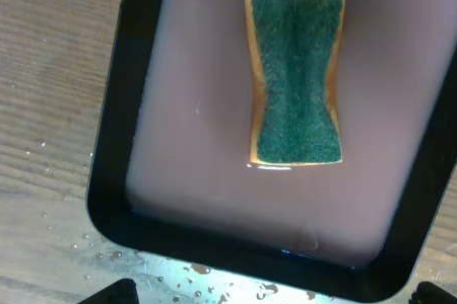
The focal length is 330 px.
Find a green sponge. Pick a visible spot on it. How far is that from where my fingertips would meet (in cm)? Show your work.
Where the fingertips would meet: pixel (272, 298), depth: about 9.5 cm
Green sponge: pixel (295, 90), depth: about 17.9 cm
Forward = object depth - fingertip depth = 17.9 - 9.5 = 8.4 cm
Right of the fingertips: about 1.1 cm
Down from the fingertips: about -8.3 cm
Straight-line distance = sqrt(forward^2 + right^2 + down^2) = sqrt(8.4^2 + 1.1^2 + (-8.3)^2) = 11.9 cm
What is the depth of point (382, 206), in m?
0.22
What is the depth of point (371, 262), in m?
0.23
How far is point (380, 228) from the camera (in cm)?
22.7
